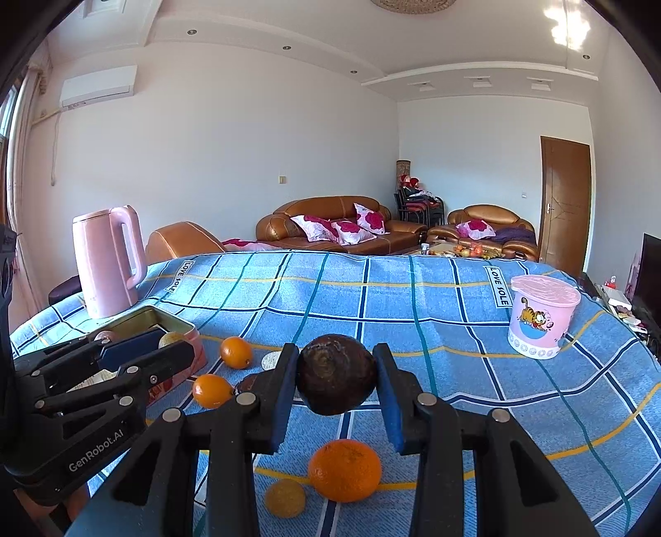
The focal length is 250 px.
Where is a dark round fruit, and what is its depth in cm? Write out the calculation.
Pixel: (336, 374)
Edge pixels: (300, 394), (369, 351)
Apparent size = √((369 − 300)² + (394 − 351)²) = 81 px
True size ≈ 3.5 cm
Distance = focal length × true size / apparent size = 250 × 3.5 / 81 = 10.8 cm
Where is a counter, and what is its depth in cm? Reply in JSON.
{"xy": [454, 298], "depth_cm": 36.8}
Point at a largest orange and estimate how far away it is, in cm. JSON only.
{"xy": [345, 470], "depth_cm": 12.1}
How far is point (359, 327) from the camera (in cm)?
33.2
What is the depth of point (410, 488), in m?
0.124
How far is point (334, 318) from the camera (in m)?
0.355
